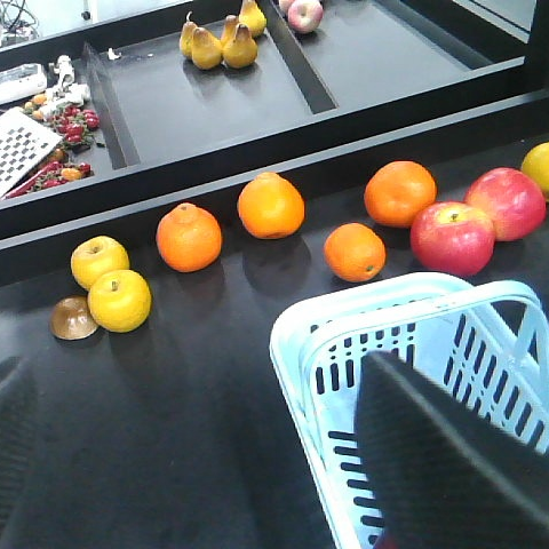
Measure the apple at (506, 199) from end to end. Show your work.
True size ~ 8.7 cm
Edges: (485, 174), (533, 230)
Size in the image = sqrt((533 - 485)**2 + (230 - 174)**2) = 74 px
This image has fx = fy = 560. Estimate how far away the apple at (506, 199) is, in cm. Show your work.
Distance = focal length * true size / size in the image = 560 * 8.7 / 74 = 65.8 cm
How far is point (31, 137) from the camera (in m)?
1.083
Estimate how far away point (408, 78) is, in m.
1.079
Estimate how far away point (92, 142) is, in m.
1.122
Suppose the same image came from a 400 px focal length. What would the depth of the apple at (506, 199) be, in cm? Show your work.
Distance = focal length * true size / size in the image = 400 * 8.7 / 74 = 47.0 cm
